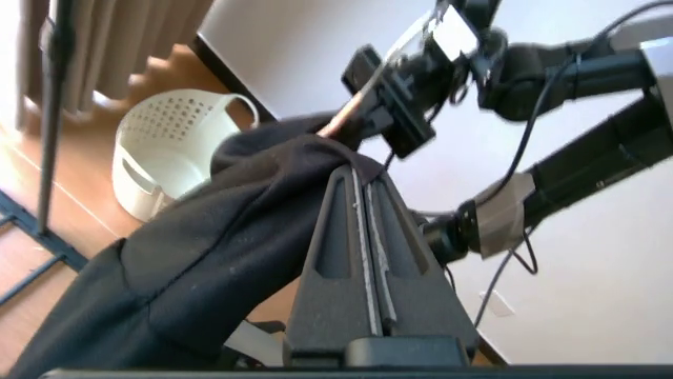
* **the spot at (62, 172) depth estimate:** 42.3 inches
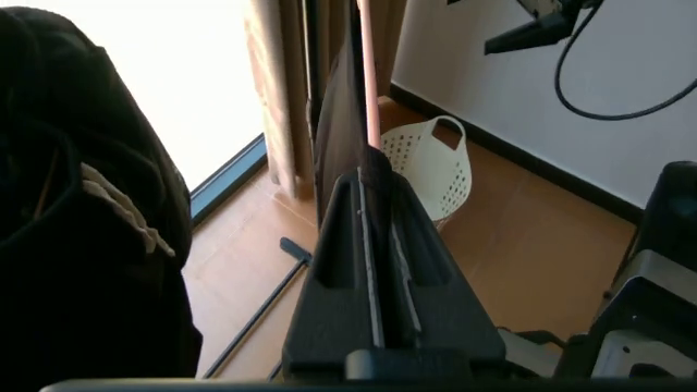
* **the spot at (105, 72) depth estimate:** 14.8 inches
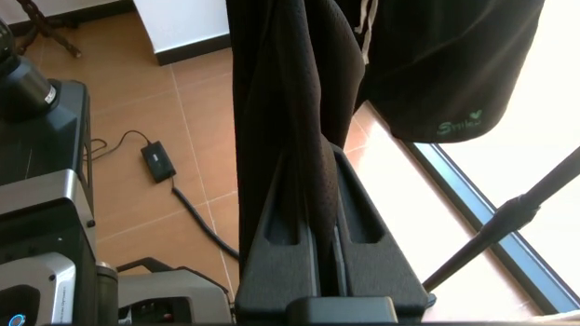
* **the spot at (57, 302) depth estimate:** 13.0 inches
